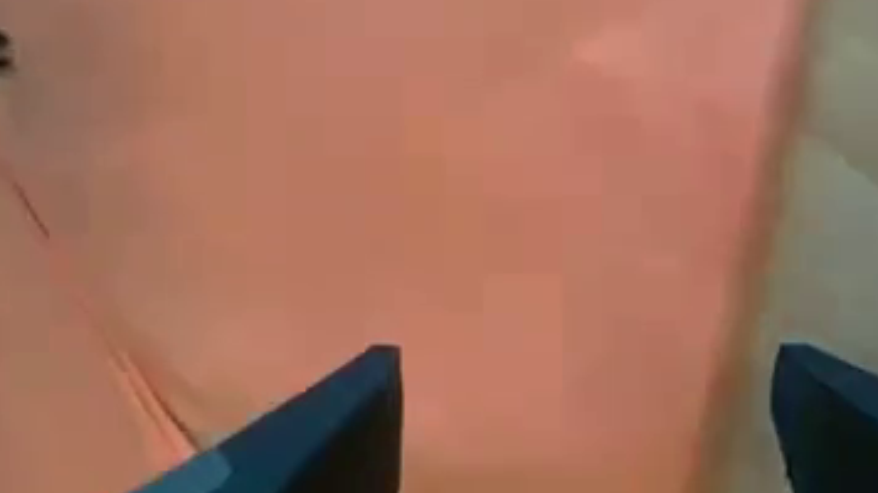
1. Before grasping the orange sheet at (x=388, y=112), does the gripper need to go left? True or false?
true
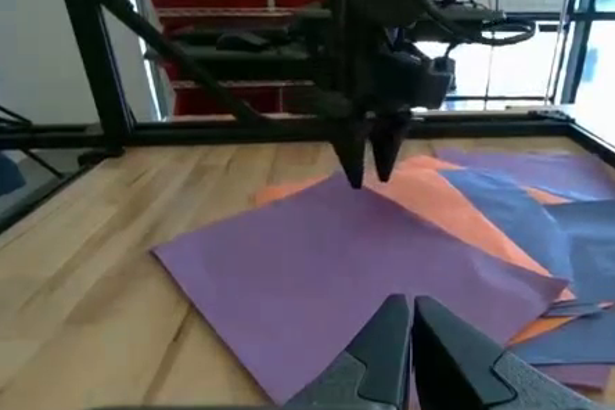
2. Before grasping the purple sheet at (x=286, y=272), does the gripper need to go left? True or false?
true
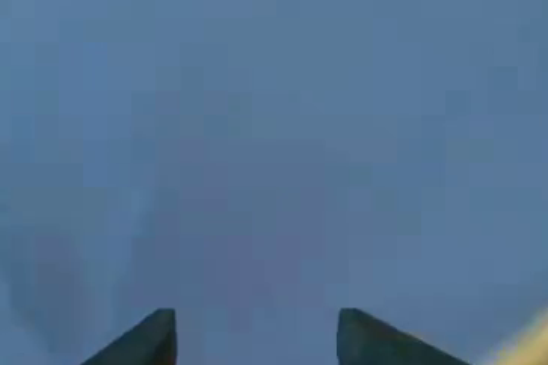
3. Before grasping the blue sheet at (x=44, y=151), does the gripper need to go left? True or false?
true
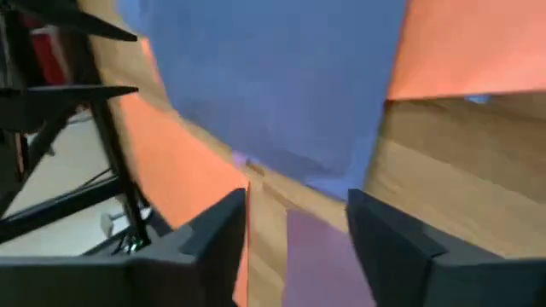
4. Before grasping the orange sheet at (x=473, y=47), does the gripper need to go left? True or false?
false
